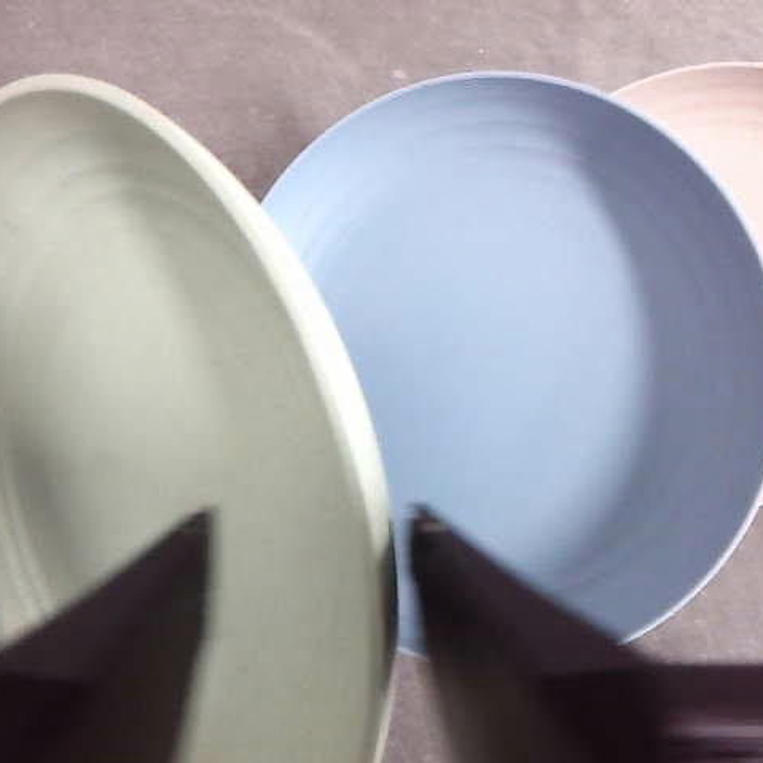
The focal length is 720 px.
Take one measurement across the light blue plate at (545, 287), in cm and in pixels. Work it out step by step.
Physical span ≈ 17.5 cm
Edge pixels: (465, 75), (636, 633)
Span in the image = √((636 − 465)² + (633 − 75)²) = 584 px
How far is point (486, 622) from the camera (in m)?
0.090
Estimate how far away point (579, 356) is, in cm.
23.4
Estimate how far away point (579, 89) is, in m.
0.212
